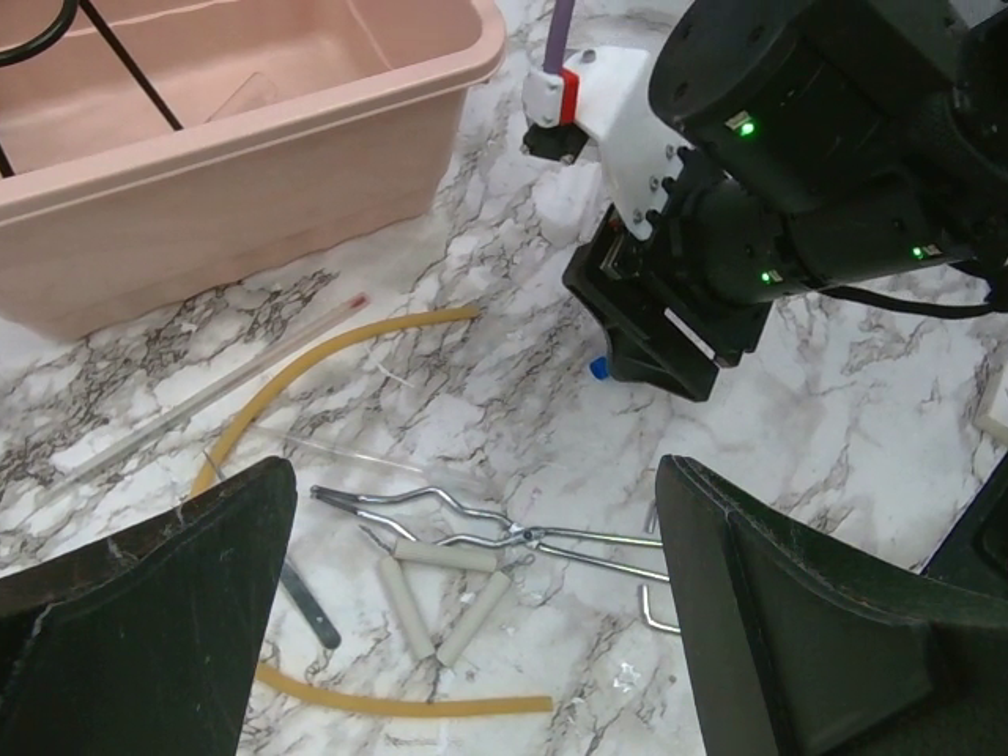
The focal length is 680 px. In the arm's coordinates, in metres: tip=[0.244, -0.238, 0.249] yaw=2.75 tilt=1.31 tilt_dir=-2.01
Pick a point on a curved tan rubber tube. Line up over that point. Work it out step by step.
Curved tan rubber tube: at (536, 704)
Spot straight below the gripper: (420, 607)
Gap right in the image ≈ 0.061 m
Gap up in the image ≈ -0.048 m
Image right, in the arm's axes = (cos(yaw), sin(yaw)) = (cos(2.75), sin(2.75)) = (-0.924, 0.382)
Image up, in the arm's axes = (-sin(yaw), cos(yaw)) = (-0.382, -0.924)
Move = gap right × image right + gap up × image up = 0.061 × (-0.924, 0.382) + (-0.048) × (-0.382, -0.924) = (-0.038, 0.068) m
New position = tip + move = (0.244, -0.238) + (-0.038, 0.068) = (0.206, -0.170) m
Distance to move = √((-0.038)² + 0.068²) = 0.078 m
Lined up before moving (within 0.02 m)? 0.078 ≥ 0.02, so no
